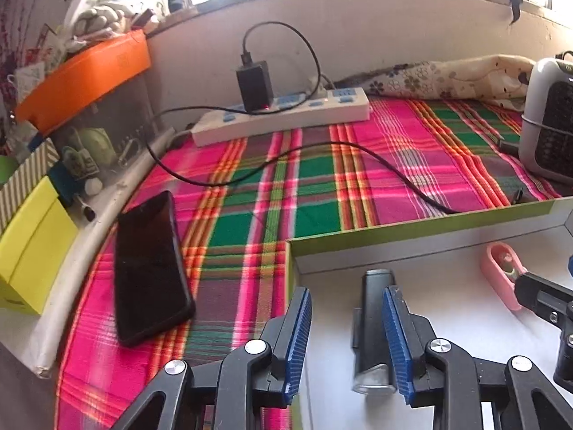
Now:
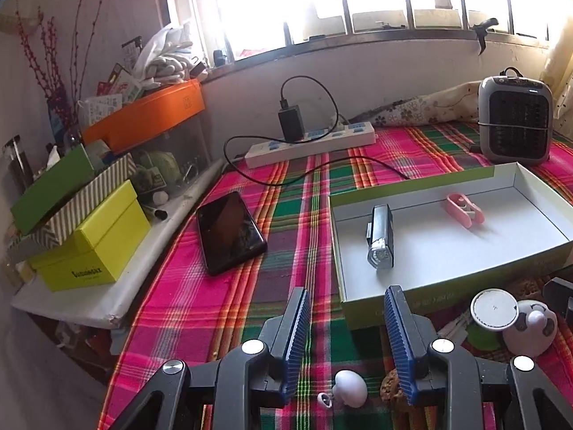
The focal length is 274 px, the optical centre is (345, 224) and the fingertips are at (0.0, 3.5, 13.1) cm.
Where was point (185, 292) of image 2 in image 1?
[100, 364]
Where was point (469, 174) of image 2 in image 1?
[517, 210]
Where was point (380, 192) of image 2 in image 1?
[379, 236]
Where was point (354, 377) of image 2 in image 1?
out of view
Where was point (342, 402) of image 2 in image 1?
out of view
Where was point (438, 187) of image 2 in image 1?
[471, 229]
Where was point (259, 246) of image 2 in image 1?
[182, 310]
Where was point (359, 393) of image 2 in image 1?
out of view
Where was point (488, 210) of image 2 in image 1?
[535, 267]
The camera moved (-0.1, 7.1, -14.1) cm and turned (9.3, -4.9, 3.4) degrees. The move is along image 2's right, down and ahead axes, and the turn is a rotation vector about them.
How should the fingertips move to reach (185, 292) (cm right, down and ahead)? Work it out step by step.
Match in image 1: (100, 364)
Lens distortion: too large to triangulate
Depth by eye ≈ 27.2 cm
Right of the camera ≈ -18.7 cm
Down from the camera ≈ 7.9 cm
From the fingertips = (right, down, depth) - fingertips = (-18.7, 7.9, 27.2) - (0.0, 3.5, 13.1) = (-18.7, 4.4, 14.1) cm
Between the fingers? no
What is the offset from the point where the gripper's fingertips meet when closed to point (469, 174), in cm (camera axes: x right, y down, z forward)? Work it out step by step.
Match in image 1: (517, 210)
Lens distortion: too large to triangulate
Depth by eye ≈ 31.0 cm
Right of the camera ≈ 15.3 cm
Down from the camera ≈ -6.2 cm
From the fingertips = (right, down, depth) - fingertips = (15.3, -6.2, 31.0) - (0.0, 3.5, 13.1) = (15.3, -9.7, 17.9) cm
Between the fingers? no
